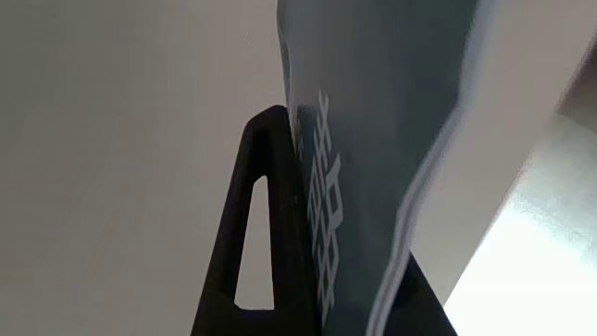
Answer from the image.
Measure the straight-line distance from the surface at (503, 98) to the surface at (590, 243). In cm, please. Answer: 108.4
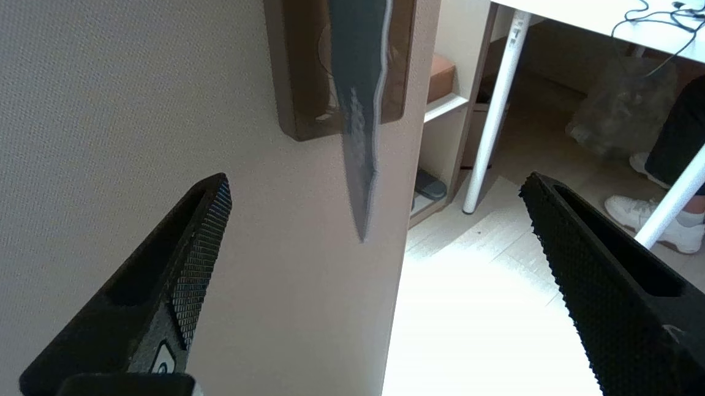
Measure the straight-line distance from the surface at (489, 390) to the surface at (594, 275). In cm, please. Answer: 103.5
